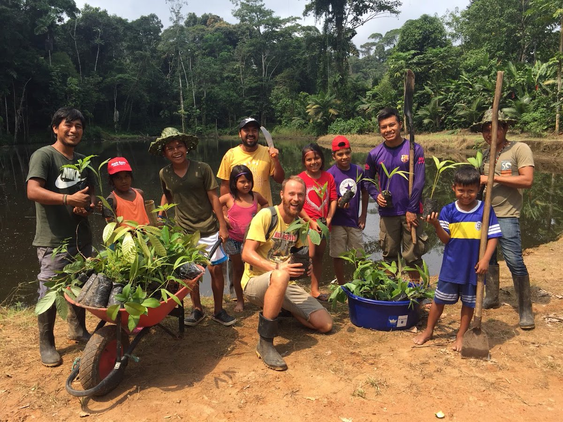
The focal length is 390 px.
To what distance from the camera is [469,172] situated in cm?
294

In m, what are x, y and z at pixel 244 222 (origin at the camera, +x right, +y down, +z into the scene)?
(-0.37, 0.11, 3.84)

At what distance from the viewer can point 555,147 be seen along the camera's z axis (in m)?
15.1

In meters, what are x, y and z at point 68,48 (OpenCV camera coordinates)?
(-22.49, -17.18, 41.41)

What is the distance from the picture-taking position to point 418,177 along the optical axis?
3744 mm

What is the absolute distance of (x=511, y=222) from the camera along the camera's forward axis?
3543 millimetres

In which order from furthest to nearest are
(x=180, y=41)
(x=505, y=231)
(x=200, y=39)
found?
(x=200, y=39) → (x=180, y=41) → (x=505, y=231)

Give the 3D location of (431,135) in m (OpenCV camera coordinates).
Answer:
(8.50, -4.26, 22.16)

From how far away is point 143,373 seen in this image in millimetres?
2863

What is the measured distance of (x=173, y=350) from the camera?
10.5 ft

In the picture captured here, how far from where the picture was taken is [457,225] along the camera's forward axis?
3039 mm

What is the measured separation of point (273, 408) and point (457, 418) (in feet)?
3.59

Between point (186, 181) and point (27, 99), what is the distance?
38382 millimetres

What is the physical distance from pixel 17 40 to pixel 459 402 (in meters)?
39.8

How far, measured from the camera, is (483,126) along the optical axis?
141 inches

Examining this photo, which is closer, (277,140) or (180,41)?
(277,140)

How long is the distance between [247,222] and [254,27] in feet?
169

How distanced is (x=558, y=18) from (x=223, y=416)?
22.4 m

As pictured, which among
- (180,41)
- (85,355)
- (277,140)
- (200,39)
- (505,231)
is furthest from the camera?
(200,39)

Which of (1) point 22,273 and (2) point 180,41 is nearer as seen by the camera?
(1) point 22,273

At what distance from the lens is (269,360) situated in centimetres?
286

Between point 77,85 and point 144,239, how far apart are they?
39.8m

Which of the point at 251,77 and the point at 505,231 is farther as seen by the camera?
the point at 251,77
